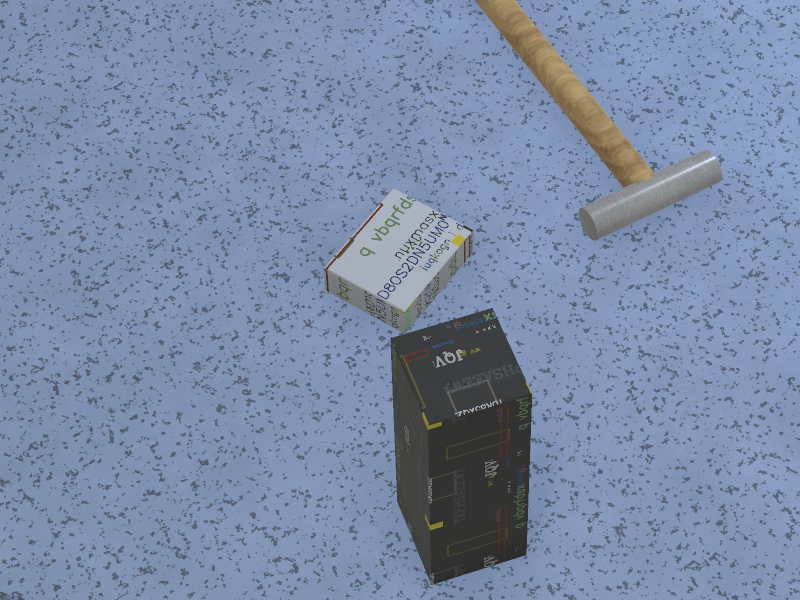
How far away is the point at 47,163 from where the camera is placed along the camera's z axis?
200.1 cm

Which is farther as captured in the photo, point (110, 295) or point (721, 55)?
point (721, 55)

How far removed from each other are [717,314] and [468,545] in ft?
0.939

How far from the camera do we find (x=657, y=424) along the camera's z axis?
6.065 feet

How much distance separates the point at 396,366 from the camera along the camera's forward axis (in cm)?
166.3

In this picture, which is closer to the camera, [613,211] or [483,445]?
[483,445]

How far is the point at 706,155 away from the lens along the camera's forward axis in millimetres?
1958

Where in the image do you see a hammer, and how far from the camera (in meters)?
[601, 133], 1.976 meters

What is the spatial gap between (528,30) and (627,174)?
0.159 metres

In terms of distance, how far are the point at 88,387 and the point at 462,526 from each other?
317 mm

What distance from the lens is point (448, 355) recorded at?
1.646 meters

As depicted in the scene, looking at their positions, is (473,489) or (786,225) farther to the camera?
(786,225)

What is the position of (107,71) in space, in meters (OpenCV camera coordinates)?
(-0.230, -0.180, 2.055)

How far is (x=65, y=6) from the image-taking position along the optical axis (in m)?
2.097

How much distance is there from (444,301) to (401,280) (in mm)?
42

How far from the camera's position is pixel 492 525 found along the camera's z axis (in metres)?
1.740

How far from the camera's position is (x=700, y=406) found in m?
1.857

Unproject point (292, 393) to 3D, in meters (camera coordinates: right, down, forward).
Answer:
(-0.077, 0.067, 1.871)
